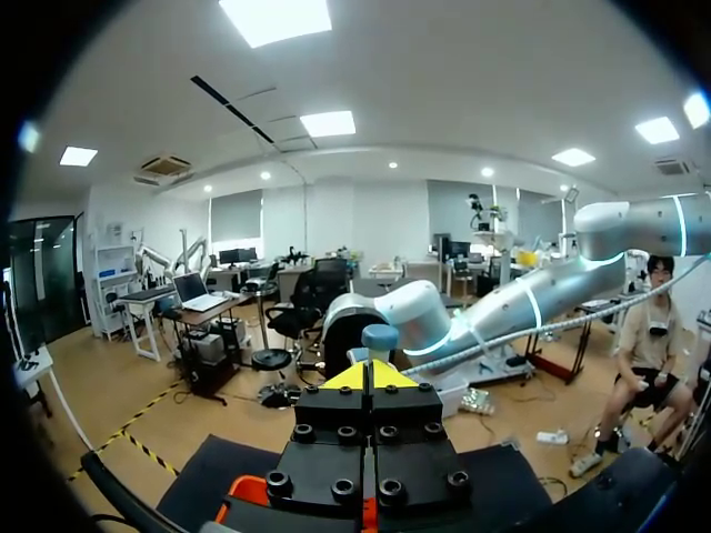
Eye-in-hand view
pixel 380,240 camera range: 16.1 feet
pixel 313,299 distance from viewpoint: 8.7 feet
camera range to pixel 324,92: 5.6 feet
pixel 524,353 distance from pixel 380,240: 11.9 feet
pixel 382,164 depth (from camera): 12.5 feet
